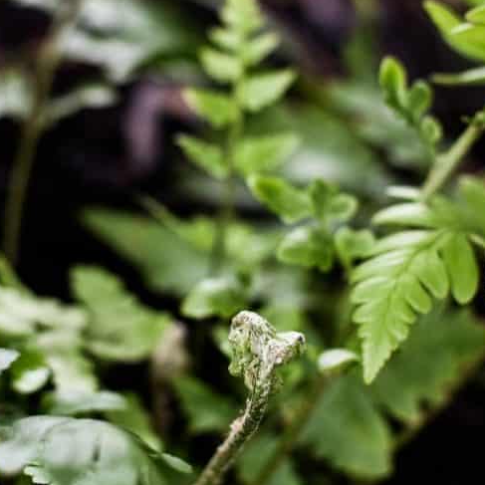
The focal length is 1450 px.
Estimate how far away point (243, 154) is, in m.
0.414
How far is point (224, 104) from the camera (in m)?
0.420
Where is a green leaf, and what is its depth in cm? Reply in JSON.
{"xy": [93, 472], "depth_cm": 30.8}
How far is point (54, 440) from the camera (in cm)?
30.4
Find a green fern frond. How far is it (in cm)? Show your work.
Pixel: (407, 285)
Edge pixels: (361, 341), (461, 230)
Size in the image = sqrt((461 - 361)^2 + (341 - 230)^2) = 149 px
True size: about 3.5 cm
Depth = focal length * true size / size in the image = 1450 * 3.5 / 149 = 34.1 cm
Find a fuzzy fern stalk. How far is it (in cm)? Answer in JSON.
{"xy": [260, 386], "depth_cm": 31.8}
